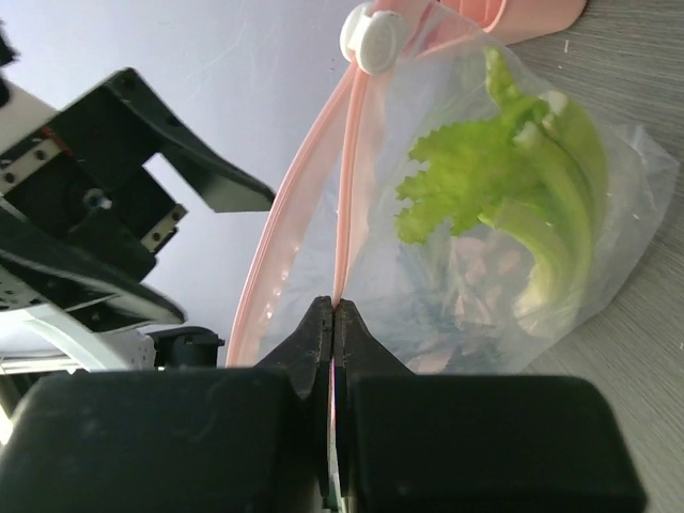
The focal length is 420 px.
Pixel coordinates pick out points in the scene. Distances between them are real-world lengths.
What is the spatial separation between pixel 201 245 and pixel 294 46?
1.250 feet

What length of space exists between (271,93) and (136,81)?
0.437 metres

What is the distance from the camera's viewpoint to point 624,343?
0.326m

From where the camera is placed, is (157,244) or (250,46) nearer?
(157,244)

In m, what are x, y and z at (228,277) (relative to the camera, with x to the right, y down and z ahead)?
(-0.228, 0.042, 0.825)

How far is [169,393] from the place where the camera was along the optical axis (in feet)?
0.109

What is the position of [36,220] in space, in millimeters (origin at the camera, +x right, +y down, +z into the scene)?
(-159, -18, 215)

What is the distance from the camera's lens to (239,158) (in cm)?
71.3

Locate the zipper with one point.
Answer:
(305, 219)

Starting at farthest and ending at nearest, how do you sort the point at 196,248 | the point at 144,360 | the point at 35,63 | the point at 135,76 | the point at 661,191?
1. the point at 196,248
2. the point at 35,63
3. the point at 144,360
4. the point at 661,191
5. the point at 135,76

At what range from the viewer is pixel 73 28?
1.872 feet

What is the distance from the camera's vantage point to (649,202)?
299mm

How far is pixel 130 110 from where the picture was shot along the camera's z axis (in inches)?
9.90

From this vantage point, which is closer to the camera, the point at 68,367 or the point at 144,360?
the point at 144,360

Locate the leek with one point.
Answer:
(534, 204)

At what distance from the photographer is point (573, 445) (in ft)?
0.100

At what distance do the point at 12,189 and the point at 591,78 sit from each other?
0.422m

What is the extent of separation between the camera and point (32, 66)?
587 mm

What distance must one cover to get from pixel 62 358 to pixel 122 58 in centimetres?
62.4
